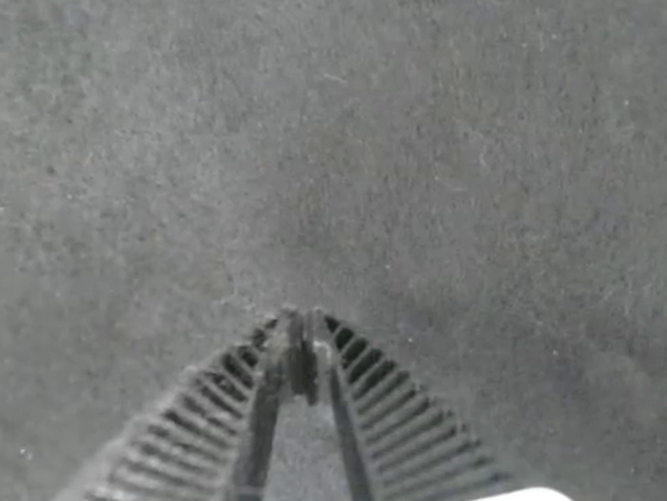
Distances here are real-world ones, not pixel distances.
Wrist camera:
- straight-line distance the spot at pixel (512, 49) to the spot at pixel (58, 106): 102 mm
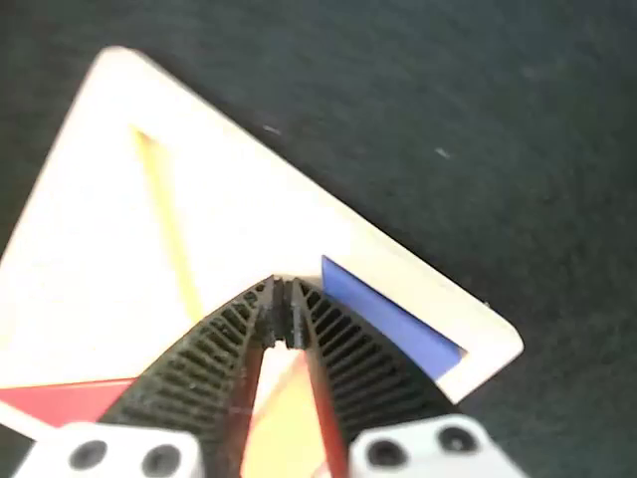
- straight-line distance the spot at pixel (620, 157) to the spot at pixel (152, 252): 127 mm
